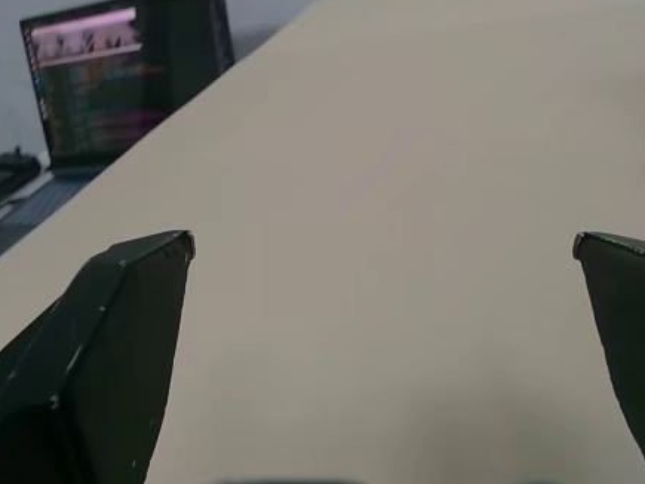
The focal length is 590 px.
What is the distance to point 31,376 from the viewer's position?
0.205ft

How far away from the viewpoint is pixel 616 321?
91mm

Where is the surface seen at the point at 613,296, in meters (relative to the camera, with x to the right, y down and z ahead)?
(0.046, 0.009, 0.091)

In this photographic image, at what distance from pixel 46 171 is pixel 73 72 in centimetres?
15.0

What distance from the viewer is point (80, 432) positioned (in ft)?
0.21

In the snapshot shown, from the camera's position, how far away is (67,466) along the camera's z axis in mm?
64

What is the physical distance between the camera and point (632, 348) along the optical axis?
86mm

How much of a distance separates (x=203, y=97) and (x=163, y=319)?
422 mm

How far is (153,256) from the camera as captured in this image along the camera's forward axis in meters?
0.09

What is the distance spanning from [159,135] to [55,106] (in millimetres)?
448

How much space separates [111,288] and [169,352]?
2.3 cm

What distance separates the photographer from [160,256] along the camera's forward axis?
88mm

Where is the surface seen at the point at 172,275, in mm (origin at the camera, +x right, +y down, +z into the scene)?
(-24, 5, 93)

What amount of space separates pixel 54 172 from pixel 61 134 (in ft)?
0.18

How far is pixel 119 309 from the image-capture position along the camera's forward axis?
7.2 centimetres

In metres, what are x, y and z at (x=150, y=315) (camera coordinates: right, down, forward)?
(-0.024, 0.010, 0.083)

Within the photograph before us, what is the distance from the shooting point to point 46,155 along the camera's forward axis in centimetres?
90.6
